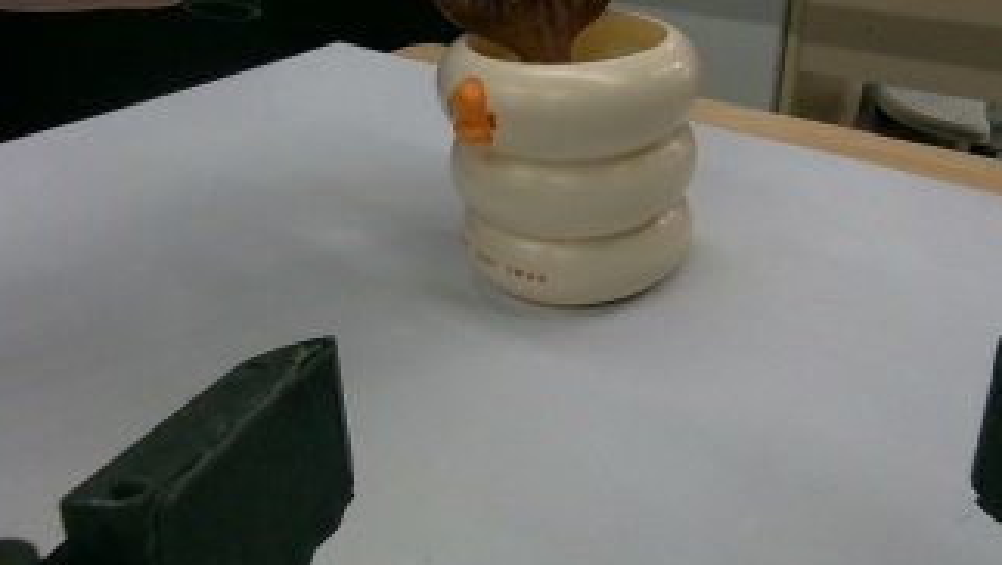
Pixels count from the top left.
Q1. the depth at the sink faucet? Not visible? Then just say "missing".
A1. missing

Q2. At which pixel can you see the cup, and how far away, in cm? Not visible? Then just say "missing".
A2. (572, 162), 24.4 cm

